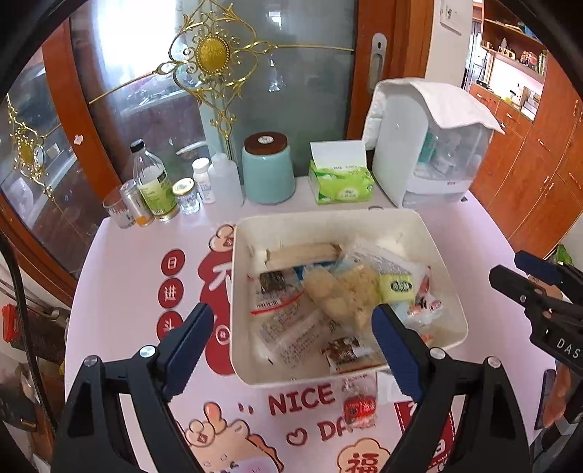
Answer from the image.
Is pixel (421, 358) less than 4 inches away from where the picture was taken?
yes
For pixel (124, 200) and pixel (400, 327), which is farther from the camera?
pixel (124, 200)
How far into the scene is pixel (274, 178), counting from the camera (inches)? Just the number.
17.1
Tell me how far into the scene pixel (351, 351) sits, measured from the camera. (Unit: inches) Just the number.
9.6
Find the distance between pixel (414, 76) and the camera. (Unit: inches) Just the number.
13.9
